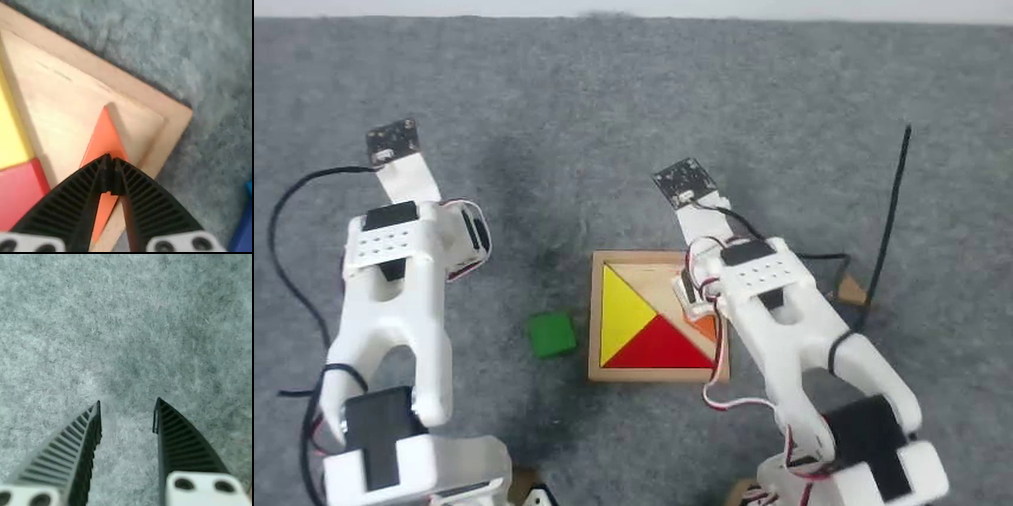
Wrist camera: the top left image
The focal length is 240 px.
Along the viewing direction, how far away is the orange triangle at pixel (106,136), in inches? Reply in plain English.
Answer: 4.9 inches or so.
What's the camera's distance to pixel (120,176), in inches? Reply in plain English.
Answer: The depth is 4.4 inches.
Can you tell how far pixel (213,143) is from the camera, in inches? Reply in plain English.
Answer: It's about 5.0 inches away.
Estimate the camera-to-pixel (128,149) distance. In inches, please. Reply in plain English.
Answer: The depth is 4.9 inches.
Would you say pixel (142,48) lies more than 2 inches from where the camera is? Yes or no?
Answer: yes
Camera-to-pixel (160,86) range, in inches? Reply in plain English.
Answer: It's about 4.7 inches away.
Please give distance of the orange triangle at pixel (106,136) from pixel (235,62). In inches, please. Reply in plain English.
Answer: That's roughly 3.0 inches.
